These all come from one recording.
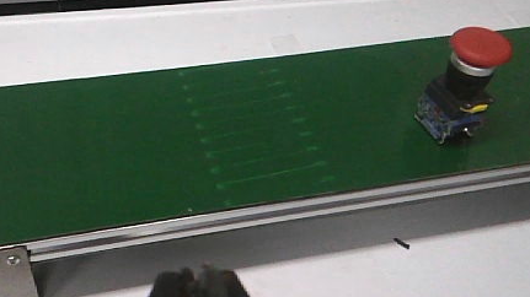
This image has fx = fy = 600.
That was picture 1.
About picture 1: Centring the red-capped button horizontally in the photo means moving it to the left.
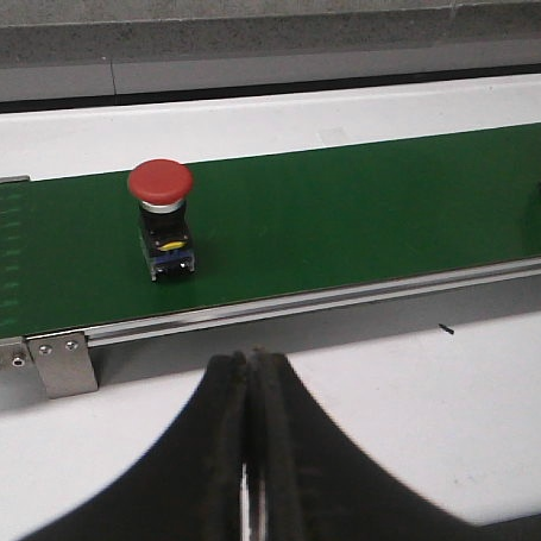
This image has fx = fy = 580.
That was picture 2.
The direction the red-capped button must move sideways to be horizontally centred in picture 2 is right.
